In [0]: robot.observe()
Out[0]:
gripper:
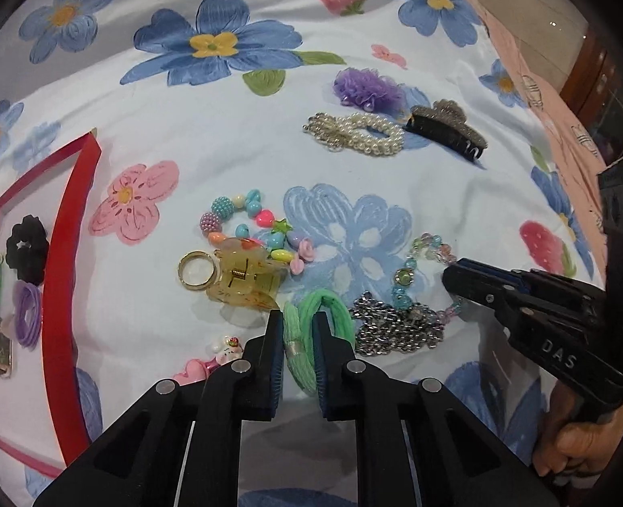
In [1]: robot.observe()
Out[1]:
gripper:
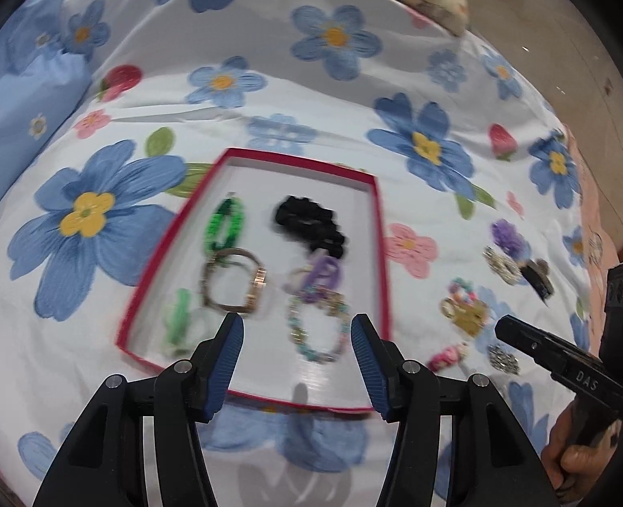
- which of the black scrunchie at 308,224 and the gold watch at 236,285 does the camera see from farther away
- the black scrunchie
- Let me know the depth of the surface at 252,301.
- approximately 0.207 meters
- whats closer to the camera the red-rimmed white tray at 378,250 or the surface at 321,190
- the red-rimmed white tray at 378,250
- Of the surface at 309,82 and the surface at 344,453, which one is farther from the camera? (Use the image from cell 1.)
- the surface at 309,82
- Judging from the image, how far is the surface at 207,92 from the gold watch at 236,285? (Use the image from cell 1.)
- approximately 0.354 meters
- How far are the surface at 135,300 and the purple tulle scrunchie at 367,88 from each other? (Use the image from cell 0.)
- approximately 0.279 meters
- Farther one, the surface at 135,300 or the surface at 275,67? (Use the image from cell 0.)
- the surface at 275,67
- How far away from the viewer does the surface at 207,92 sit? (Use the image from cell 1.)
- approximately 0.343 meters
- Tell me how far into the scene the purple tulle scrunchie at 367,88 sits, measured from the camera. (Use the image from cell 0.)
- approximately 0.217 meters
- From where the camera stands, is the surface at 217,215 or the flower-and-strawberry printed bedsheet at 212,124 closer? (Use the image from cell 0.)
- the surface at 217,215
